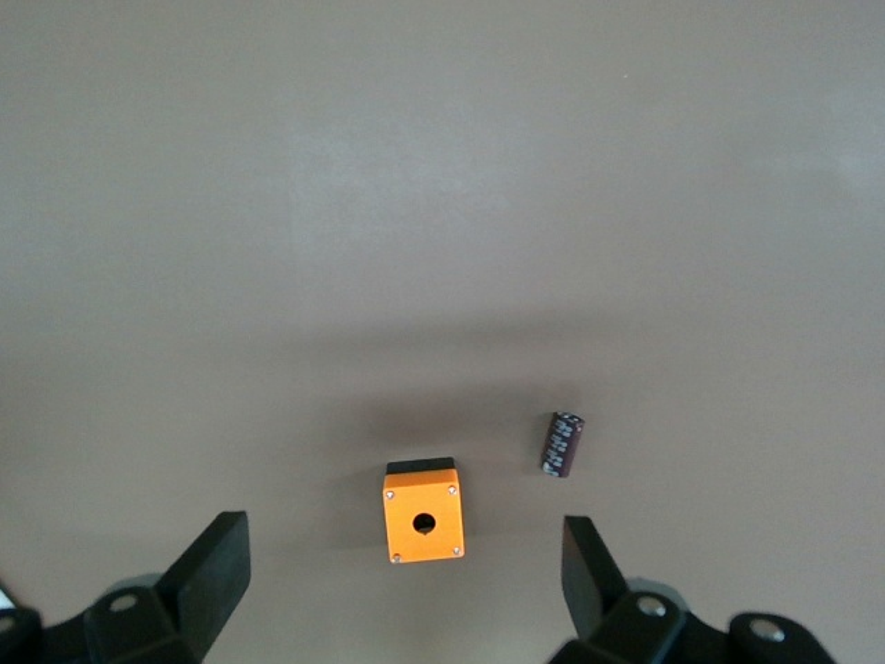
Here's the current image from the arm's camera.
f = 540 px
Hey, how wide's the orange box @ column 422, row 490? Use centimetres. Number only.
7.2

